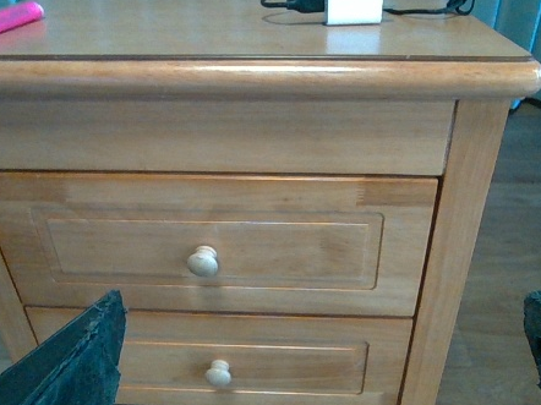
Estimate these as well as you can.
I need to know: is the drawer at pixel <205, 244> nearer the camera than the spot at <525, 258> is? Yes
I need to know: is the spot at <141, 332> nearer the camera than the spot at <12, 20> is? No
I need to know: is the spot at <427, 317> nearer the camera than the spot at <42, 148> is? No
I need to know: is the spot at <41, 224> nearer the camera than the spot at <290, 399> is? Yes
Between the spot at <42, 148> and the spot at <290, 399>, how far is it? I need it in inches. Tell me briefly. roughly 13.9 in
